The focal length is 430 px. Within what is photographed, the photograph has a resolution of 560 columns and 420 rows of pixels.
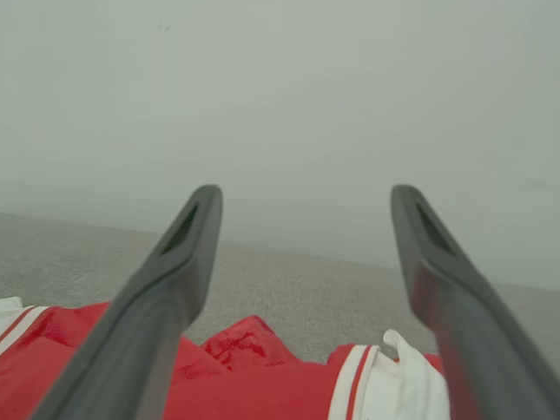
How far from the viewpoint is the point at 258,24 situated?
576 mm

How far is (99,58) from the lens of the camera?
2.173 ft

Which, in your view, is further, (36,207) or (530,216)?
(36,207)

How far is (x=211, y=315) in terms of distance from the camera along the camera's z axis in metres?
0.379

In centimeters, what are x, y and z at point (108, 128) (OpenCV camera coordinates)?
(-28.5, -13.6, 70.6)

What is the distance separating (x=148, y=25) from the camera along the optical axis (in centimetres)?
62.0

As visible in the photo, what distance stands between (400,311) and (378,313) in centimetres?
2.3

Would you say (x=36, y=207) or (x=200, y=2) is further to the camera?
(x=36, y=207)

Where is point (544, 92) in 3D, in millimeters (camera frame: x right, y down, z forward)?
(339, -150, 510)

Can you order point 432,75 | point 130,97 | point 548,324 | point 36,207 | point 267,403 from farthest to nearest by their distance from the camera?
point 36,207 → point 130,97 → point 432,75 → point 548,324 → point 267,403

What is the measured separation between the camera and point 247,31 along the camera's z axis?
583mm

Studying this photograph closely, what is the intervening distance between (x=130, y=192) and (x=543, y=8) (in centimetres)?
67.1

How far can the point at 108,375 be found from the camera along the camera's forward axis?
6.7cm

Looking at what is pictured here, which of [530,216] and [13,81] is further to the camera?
[13,81]

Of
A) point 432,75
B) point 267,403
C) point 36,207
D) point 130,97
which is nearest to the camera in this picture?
point 267,403

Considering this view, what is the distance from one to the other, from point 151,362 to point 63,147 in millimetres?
775

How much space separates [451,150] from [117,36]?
0.526 metres

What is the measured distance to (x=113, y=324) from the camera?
74 millimetres

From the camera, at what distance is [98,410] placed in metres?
0.063

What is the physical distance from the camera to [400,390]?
252 mm

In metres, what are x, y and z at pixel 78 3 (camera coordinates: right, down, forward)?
(-0.313, -0.320, 0.637)

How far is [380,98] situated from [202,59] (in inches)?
10.53

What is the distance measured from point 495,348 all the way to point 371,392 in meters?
0.210
